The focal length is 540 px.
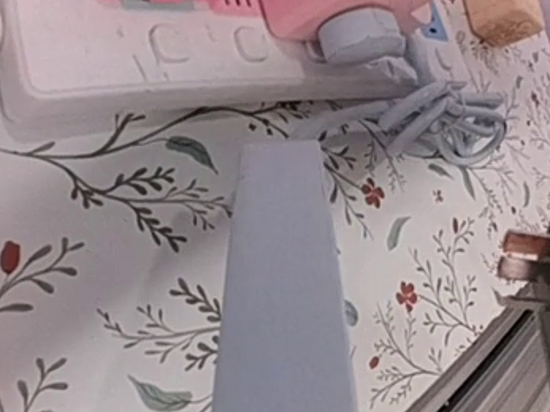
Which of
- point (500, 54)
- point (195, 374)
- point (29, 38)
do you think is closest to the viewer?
point (29, 38)

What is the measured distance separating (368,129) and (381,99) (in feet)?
0.067

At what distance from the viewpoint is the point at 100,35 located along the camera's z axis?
181mm

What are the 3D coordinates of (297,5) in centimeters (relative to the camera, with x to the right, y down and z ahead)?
(0.9, -8.8, 22.5)

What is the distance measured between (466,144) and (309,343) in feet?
1.047

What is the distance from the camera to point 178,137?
230mm

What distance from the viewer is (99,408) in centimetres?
18.0

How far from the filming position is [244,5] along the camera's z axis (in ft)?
0.761

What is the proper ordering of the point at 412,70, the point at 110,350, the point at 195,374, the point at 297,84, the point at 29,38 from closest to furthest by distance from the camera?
the point at 29,38
the point at 110,350
the point at 195,374
the point at 297,84
the point at 412,70

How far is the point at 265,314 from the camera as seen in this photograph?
0.110 metres

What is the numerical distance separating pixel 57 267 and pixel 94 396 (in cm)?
4.9

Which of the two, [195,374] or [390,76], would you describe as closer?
[195,374]

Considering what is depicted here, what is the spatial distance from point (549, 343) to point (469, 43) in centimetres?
37.6

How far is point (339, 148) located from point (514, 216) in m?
0.212

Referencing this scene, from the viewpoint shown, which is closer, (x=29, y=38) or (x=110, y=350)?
(x=29, y=38)

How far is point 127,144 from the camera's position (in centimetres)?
21.3

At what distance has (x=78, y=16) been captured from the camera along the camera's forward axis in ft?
0.580

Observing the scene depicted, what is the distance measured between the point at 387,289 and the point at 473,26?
0.938ft

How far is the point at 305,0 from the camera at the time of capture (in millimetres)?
221

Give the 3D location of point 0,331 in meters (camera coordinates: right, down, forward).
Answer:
(-0.094, 0.041, 0.165)

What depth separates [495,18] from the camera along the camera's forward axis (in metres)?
0.433

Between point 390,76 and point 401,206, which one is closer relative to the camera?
point 390,76

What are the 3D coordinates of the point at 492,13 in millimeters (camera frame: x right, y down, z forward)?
(191, -174, 434)
